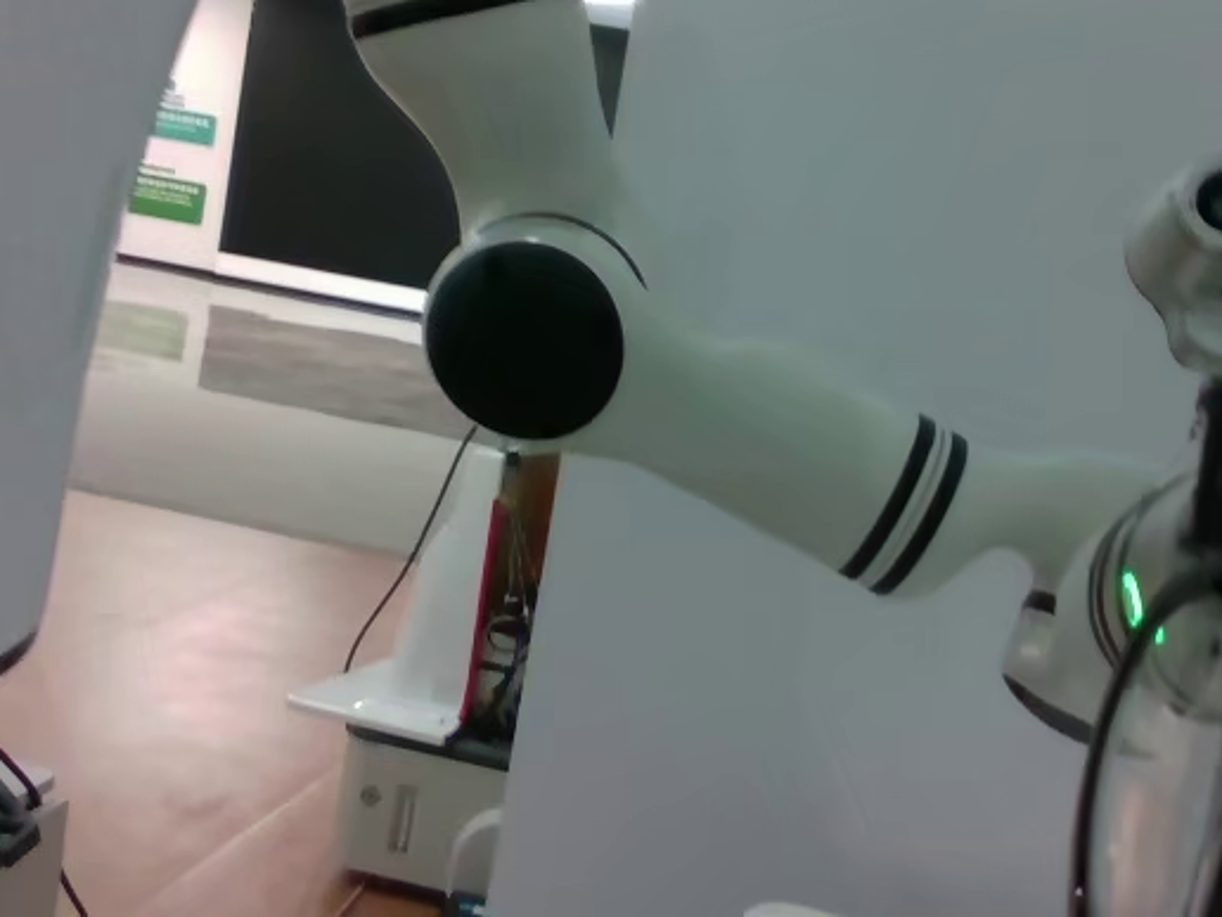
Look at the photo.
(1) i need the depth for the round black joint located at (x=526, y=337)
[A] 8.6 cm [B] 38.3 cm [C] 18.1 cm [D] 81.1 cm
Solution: B
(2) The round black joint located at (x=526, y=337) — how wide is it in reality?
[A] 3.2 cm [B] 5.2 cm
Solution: B
